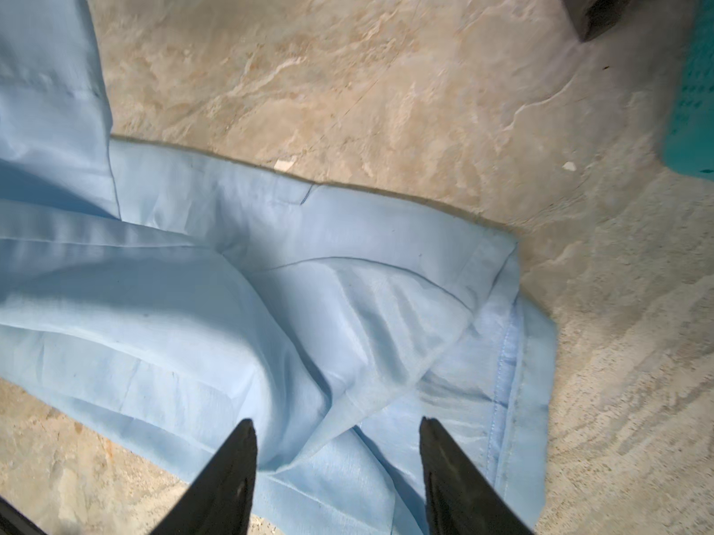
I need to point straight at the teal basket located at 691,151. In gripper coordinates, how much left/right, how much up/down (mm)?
right by 236 millimeters, up by 61 millimeters

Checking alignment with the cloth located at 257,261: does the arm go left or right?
left

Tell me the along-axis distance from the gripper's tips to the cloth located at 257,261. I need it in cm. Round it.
18 centimeters

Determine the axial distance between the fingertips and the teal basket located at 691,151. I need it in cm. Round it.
14 centimeters

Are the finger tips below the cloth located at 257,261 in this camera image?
yes

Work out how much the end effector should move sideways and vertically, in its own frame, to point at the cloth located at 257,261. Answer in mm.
left by 67 millimeters, down by 32 millimeters

